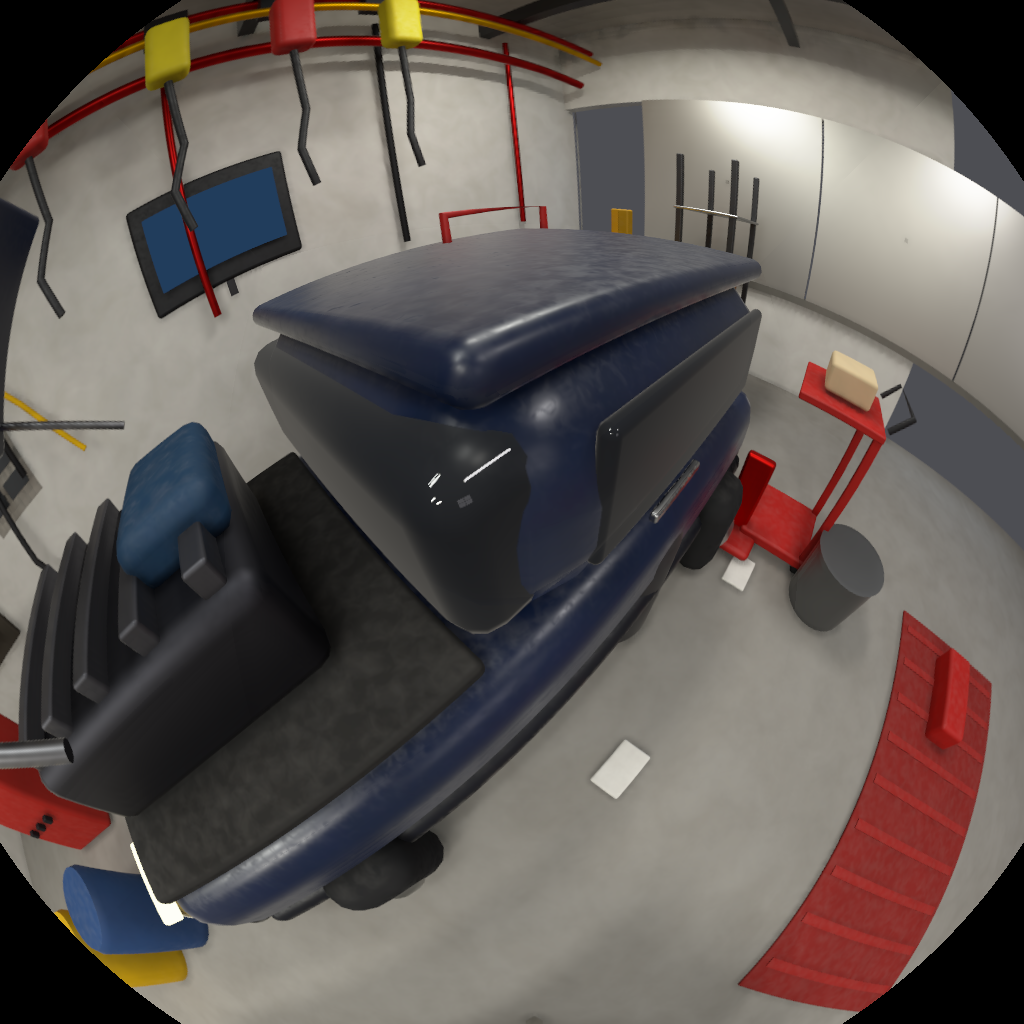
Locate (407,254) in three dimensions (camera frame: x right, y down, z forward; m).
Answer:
(-0.365, -0.900, 1.030)

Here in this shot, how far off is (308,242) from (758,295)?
398.4 centimetres

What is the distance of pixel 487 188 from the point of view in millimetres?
2552

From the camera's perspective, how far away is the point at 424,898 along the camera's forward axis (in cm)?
80.6

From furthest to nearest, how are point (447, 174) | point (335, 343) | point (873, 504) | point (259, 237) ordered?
point (447, 174)
point (873, 504)
point (259, 237)
point (335, 343)

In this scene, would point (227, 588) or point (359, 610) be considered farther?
point (359, 610)

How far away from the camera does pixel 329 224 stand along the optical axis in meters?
1.895

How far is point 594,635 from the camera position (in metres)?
0.884

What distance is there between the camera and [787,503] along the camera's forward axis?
5.945ft

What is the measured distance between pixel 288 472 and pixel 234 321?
1.722 metres

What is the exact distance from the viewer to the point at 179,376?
1.678 meters

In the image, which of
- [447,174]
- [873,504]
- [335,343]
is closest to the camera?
[335,343]

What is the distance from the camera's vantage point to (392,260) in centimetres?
95.3

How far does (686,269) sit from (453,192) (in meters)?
3.112

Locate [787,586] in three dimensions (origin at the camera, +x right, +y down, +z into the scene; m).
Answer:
(1.496, 0.405, 1.576)

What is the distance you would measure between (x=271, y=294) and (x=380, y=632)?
2.591 meters

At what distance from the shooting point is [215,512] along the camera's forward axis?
0.509m

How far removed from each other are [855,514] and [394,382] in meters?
2.961

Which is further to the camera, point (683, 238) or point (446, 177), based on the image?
point (683, 238)

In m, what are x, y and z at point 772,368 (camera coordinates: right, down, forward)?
(2.721, -1.499, 2.959)

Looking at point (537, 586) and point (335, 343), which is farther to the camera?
point (537, 586)

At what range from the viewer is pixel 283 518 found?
104.2 cm

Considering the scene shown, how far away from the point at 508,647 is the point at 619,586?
33.3 cm
